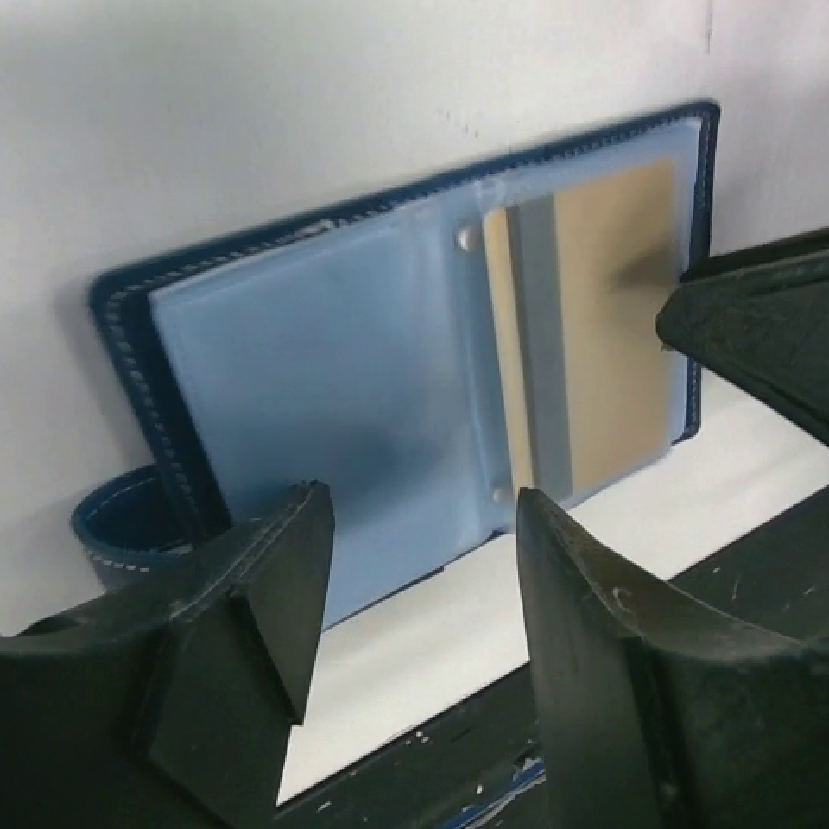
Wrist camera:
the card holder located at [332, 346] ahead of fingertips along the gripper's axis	1.6 cm.
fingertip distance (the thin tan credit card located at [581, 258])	6.9 cm.
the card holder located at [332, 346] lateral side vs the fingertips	Left.
